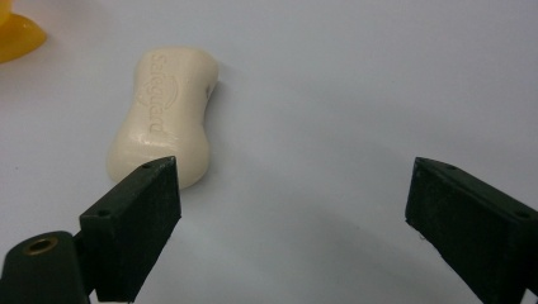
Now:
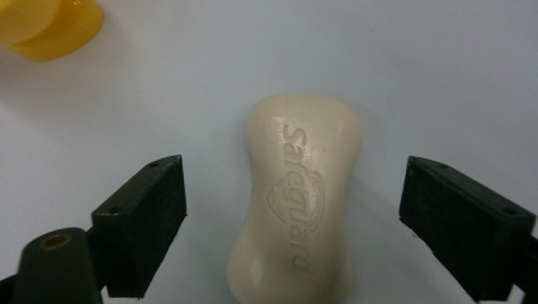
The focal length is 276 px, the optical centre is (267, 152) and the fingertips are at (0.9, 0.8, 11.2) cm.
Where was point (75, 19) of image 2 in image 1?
[23, 36]
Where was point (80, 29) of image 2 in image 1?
[26, 42]
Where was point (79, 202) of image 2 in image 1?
out of view
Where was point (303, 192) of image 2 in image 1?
[162, 88]
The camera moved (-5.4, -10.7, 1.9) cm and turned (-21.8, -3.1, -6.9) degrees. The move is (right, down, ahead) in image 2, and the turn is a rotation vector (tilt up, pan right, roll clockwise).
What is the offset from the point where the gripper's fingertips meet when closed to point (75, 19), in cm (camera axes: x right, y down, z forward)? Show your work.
Same point in image 1: (23, 36)
Lens distortion: small
Corrected for the turn = (23, 36) rotated by (21.8, 3.1, 6.9) degrees = (5, -148)
Parallax in y = -148 − 19 = -167 px
Pixels from centre = -148 − 152 = -300 px
Depth = (focal length × move down − pixels from centre × move ahead) / parallax = (276 × (-10.7) − (-300) × 1.9) / (-167) = (-2953.2 − (-570)) / (-167) = -2383.2 / (-167) = 14.3 cm
Right of the camera ≈ -10.1 cm
Down from the camera ≈ -7.0 cm
Offset = (right, down, depth) − fingertips = (-10.1, -7.0, 14.3) − (0.9, 0.8, 11.2) = (-11.0, -7.8, 3.1) cm
Between the fingers? no
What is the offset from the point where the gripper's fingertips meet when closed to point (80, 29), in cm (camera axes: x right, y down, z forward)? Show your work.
Same point in image 1: (26, 42)
Lens distortion: small
Corrected for the turn = (26, 42) rotated by (21.8, 3.1, 6.9) degrees = (10, -138)
Parallax in y = -138 − 29 = -167 px
Pixels from centre = -138 − 152 = -290 px
Depth = (focal length × move down − pixels from centre × move ahead) / parallax = (276 × (-10.7) − (-290) × 1.9) / (-167) = (-2953.2 − (-551)) / (-167) = -2402.2 / (-167) = 14.4 cm
Right of the camera ≈ -9.9 cm
Down from the camera ≈ -6.5 cm
Offset = (right, down, depth) − fingertips = (-9.9, -6.5, 14.4) − (0.9, 0.8, 11.2) = (-10.8, -7.3, 3.2) cm
Between the fingers? no
